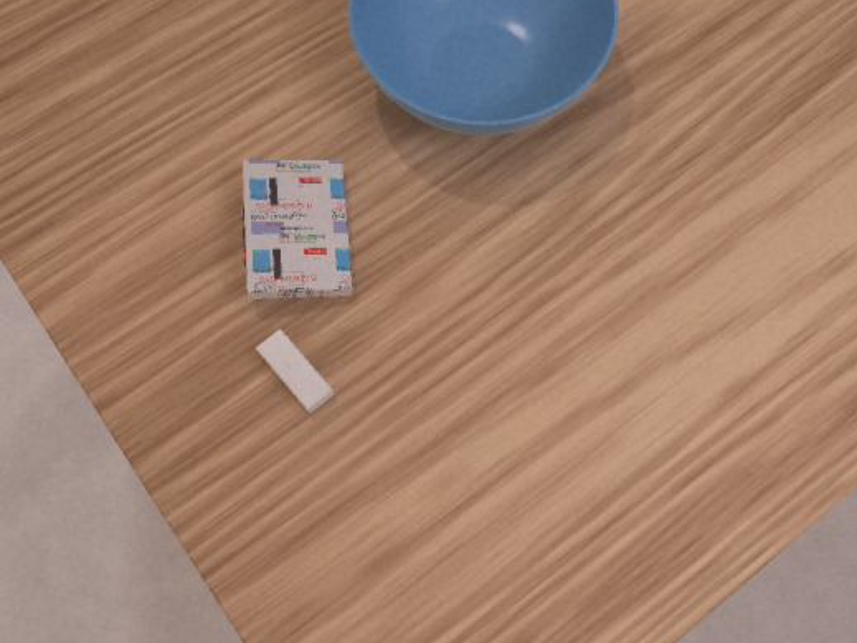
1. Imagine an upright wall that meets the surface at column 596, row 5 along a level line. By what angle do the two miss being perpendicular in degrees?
~67 deg.
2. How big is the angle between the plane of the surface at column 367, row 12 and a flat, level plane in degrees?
~65 deg.
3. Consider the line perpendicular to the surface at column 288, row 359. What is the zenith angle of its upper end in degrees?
~0 deg.
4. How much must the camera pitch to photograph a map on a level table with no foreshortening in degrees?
~20 deg.
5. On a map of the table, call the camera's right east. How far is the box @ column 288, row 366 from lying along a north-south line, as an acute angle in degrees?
~36 deg.
